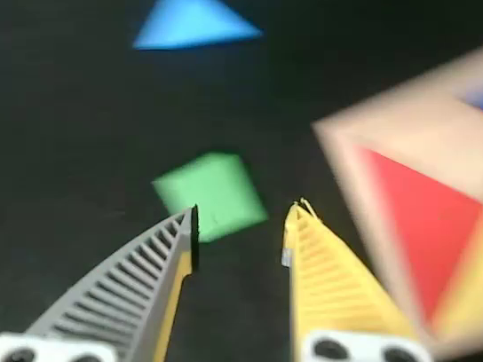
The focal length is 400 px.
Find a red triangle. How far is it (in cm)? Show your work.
Location: (434, 216)
Edges: (396, 236), (481, 204)
Apparent size = sqrt((481 - 396)^2 + (236 - 204)^2) = 91 px
Actual size: about 4.1 cm
Depth = focal length * actual size / apparent size = 400 * 4.1 / 91 = 18.0 cm
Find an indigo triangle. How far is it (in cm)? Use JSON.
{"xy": [187, 17], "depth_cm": 18.6}
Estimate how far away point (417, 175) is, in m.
0.192
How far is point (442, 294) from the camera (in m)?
0.200
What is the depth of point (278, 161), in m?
0.196
